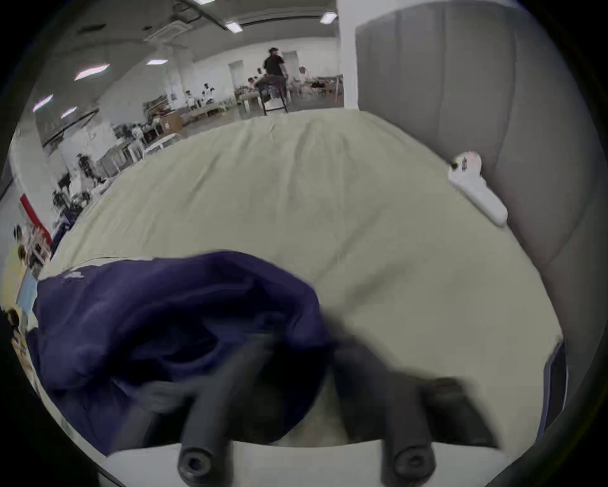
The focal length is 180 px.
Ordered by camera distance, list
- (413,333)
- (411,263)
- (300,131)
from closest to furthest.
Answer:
1. (413,333)
2. (411,263)
3. (300,131)

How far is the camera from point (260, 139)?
412 millimetres

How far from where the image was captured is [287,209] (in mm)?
219

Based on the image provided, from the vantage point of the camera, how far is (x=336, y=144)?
0.364 metres

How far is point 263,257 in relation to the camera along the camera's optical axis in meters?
0.174

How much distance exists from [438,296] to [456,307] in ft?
0.085

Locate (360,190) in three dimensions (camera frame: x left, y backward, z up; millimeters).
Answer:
(-81, -246, 78)

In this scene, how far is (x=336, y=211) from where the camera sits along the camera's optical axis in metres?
0.215

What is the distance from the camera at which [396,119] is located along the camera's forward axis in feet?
1.307

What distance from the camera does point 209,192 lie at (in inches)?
9.99

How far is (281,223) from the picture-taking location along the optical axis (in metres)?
0.204

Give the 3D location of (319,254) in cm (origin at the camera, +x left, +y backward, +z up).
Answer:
(-1.5, -17.6, -1.0)

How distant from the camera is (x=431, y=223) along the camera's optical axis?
0.202 meters

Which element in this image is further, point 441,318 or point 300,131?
point 300,131

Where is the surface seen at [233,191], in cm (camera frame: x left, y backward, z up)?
(10.6, -25.0, 8.0)

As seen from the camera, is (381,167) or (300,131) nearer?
(381,167)

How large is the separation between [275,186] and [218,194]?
8.8cm

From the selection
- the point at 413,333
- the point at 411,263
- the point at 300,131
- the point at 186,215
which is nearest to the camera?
the point at 413,333

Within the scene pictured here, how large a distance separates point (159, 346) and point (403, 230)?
275 mm

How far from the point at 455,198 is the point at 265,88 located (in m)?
2.787

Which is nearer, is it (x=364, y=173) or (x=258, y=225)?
(x=258, y=225)

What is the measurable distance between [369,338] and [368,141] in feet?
1.379

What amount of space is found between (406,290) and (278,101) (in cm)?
303.6
